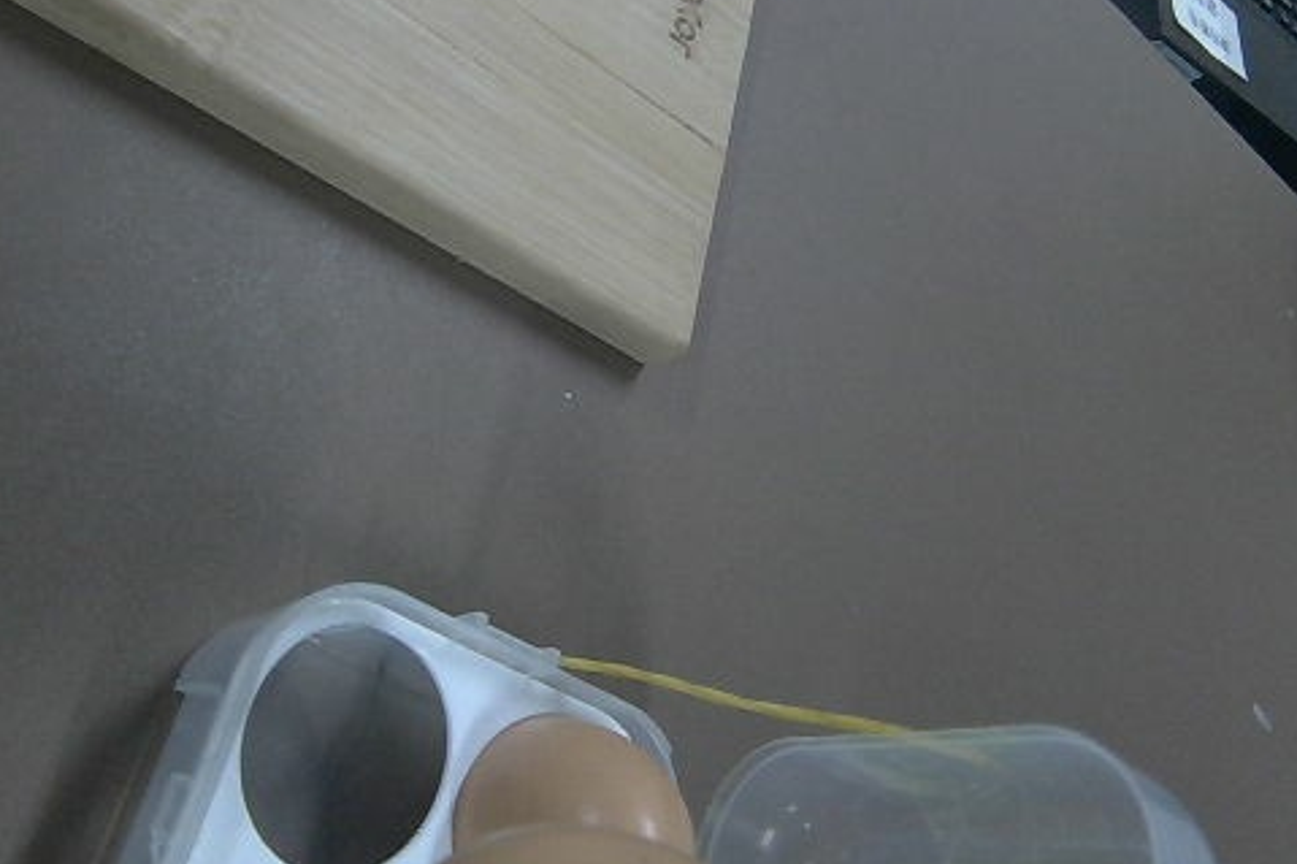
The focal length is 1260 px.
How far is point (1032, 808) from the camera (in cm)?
20.9
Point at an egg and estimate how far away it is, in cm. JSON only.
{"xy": [553, 770], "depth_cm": 22.6}
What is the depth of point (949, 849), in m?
0.23
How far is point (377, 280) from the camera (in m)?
0.29
